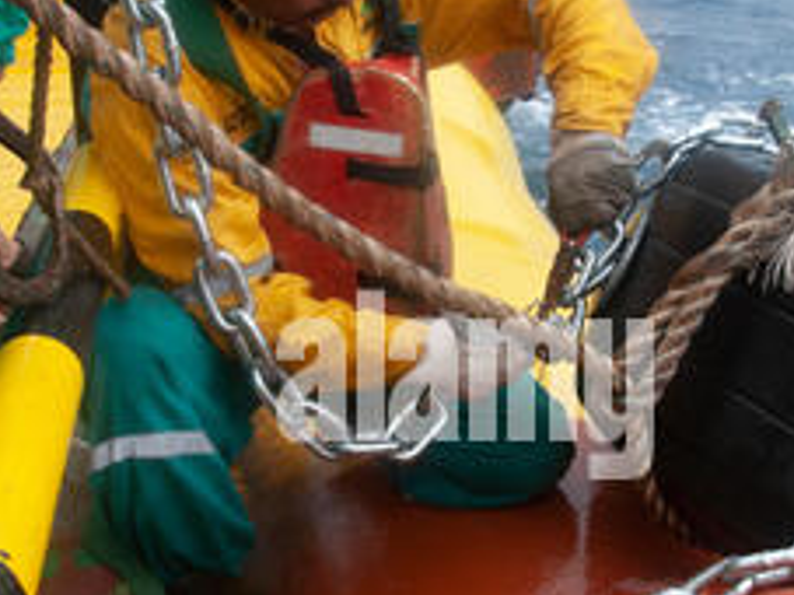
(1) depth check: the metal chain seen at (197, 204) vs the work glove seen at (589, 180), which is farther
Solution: Of the pair the metal chain seen at (197, 204) and the work glove seen at (589, 180), the one farther out is the work glove.
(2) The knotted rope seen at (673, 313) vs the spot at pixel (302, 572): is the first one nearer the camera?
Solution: yep
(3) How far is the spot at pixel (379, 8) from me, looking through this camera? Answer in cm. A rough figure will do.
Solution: The z-distance from the camera to the spot at pixel (379, 8) is 227 centimetres.
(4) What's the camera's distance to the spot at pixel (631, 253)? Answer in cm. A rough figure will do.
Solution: Seen from the camera, the spot at pixel (631, 253) lies at a depth of 200 centimetres.
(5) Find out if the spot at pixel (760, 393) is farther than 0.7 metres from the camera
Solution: yep
